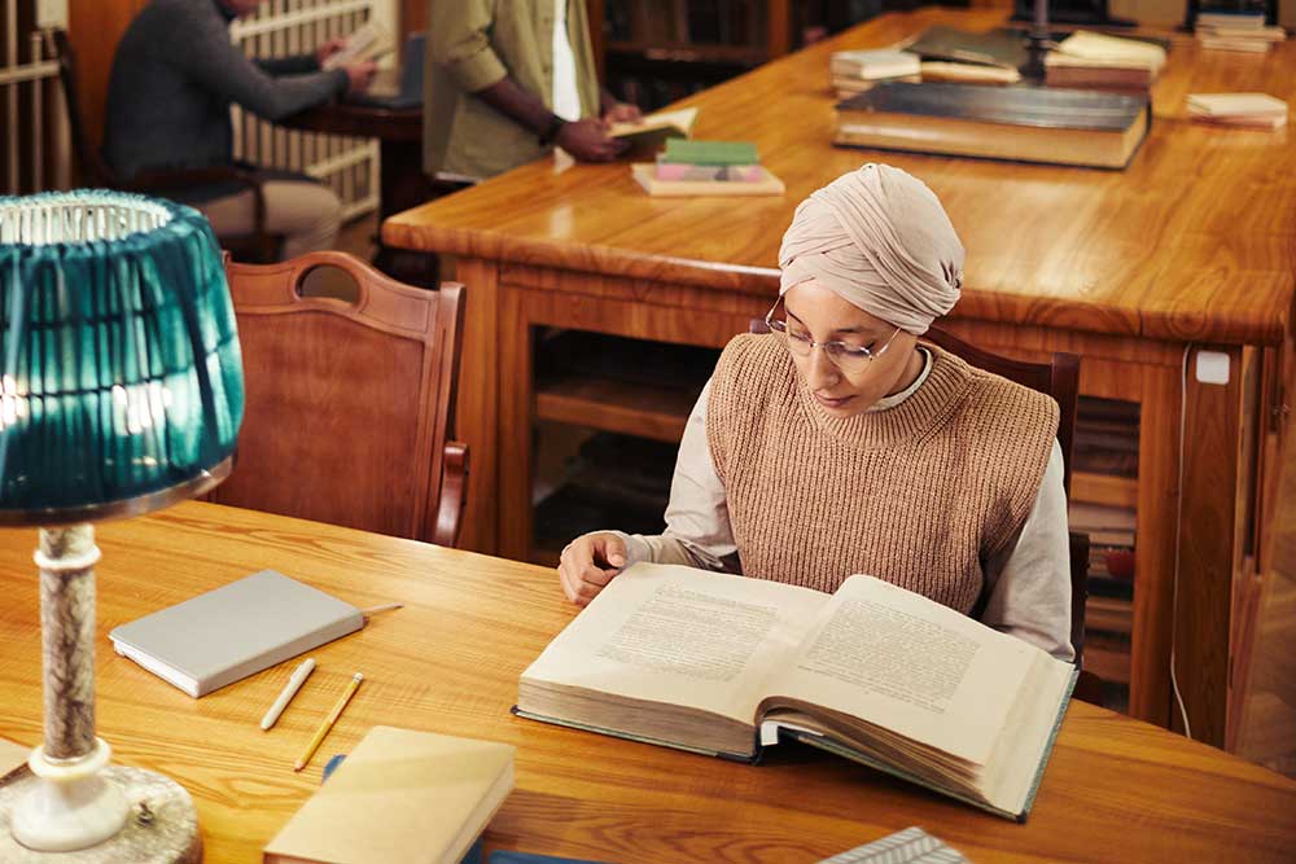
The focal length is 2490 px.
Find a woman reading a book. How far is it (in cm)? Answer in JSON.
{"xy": [866, 437], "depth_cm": 271.8}
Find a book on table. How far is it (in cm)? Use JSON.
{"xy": [806, 680], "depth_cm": 231.1}
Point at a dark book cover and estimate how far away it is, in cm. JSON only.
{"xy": [1003, 105], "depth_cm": 435.7}
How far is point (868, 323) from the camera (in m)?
2.572
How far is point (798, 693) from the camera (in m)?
2.288
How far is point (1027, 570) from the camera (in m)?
2.660
